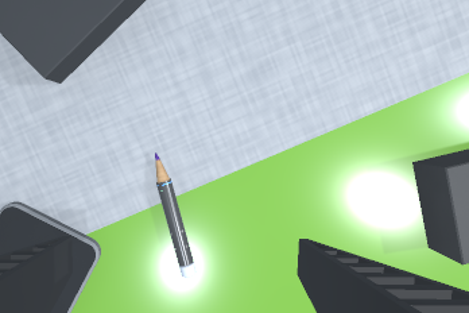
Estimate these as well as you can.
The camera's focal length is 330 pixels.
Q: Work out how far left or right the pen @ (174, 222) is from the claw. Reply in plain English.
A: I'd say 0.3 in left.
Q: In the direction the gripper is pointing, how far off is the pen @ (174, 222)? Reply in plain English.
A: Approximately 3.4 in.
